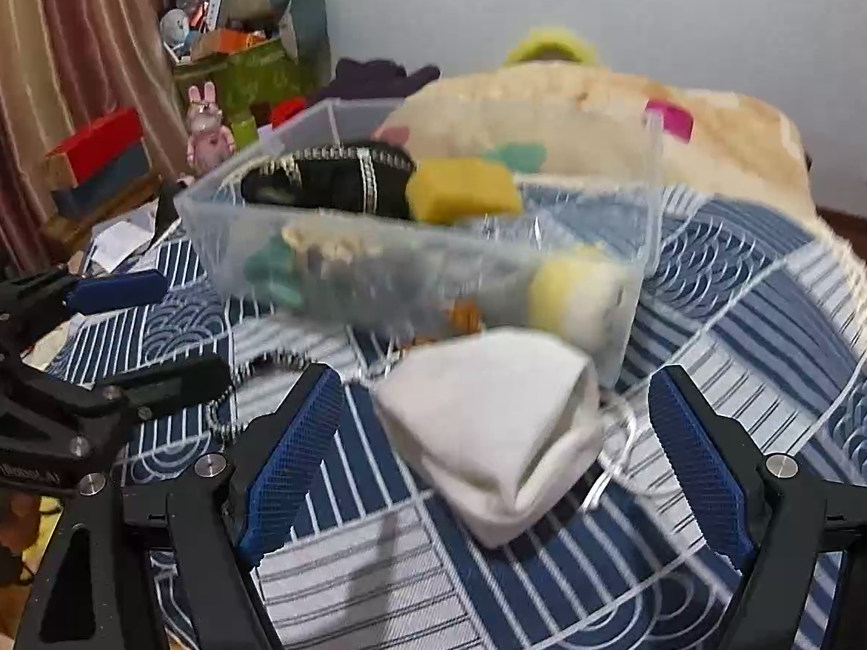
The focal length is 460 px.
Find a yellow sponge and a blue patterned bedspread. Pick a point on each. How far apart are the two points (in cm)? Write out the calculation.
Yellow sponge: pixel (446, 190), depth ≈ 24.4 cm
Blue patterned bedspread: pixel (586, 621), depth ≈ 11.5 cm
Offset across the image ≈ 16.7 cm
Depth offset = 24.4 − 11.5 = 12.9 cm
Total distance = √(offset across the image² + depth offset²) = √(16.7² + 12.9²) = 21.1 cm
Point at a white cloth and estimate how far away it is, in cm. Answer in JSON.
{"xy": [495, 414], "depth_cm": 13.6}
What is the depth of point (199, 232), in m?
0.227
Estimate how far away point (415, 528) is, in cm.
14.5
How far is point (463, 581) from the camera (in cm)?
12.7
